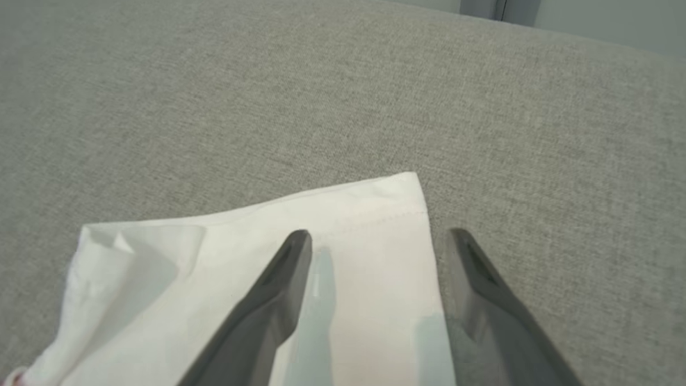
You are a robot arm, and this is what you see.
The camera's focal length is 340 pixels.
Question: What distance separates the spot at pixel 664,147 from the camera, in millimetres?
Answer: It's about 127 mm away.

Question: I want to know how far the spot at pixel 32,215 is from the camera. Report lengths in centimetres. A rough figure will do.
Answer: I'd say 15 cm.

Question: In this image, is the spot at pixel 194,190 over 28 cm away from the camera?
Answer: nope

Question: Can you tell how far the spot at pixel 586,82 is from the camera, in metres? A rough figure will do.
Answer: Maybe 0.15 m.

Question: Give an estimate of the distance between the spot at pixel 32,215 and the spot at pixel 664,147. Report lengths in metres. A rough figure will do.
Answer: Roughly 0.27 m.

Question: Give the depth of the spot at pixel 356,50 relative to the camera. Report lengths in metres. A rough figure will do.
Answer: The camera is 0.18 m from the spot at pixel 356,50.

